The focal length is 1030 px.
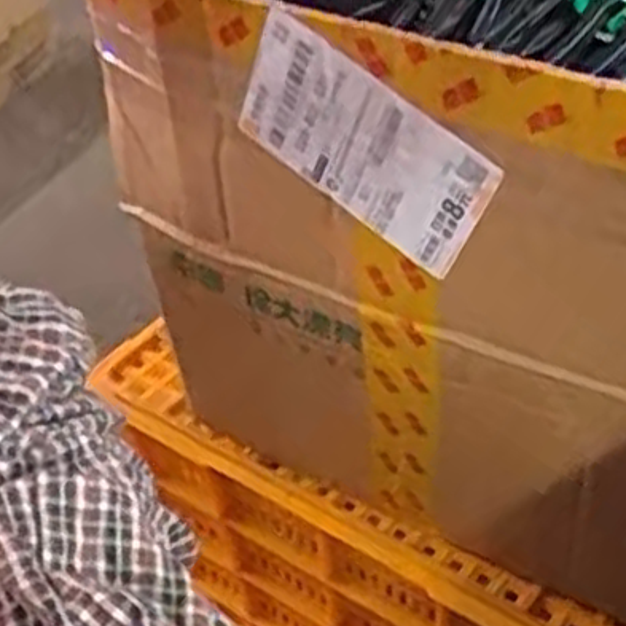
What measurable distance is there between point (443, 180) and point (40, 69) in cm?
157.4

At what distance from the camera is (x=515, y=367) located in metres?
0.525

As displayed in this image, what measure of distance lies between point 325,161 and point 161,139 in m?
0.117

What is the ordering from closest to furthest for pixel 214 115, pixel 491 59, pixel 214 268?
pixel 491 59
pixel 214 115
pixel 214 268

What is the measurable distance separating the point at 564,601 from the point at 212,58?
15.28 inches

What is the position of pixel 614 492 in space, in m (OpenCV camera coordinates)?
(0.177, 0.105, 0.584)

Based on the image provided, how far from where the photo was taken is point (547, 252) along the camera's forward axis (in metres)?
0.481

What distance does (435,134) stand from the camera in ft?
1.565

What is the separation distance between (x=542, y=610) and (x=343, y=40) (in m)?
0.371

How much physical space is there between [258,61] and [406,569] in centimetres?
34.0

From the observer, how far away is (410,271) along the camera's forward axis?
1.741 feet

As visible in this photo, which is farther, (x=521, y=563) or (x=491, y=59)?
(x=521, y=563)

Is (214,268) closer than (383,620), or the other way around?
(214,268)

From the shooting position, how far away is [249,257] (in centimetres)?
59.6

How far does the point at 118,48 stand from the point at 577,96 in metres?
0.270

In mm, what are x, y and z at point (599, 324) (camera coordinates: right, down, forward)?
(137, 5, 484)

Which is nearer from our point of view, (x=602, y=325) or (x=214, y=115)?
(x=602, y=325)

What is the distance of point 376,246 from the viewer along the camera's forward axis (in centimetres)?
53.6

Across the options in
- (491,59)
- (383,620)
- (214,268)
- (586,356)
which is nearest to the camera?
(491,59)

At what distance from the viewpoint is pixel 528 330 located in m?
0.509

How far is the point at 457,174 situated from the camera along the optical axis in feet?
1.579

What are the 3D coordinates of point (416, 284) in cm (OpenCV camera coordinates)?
(5.4, -1.4, 53.2)

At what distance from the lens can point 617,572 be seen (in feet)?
2.058
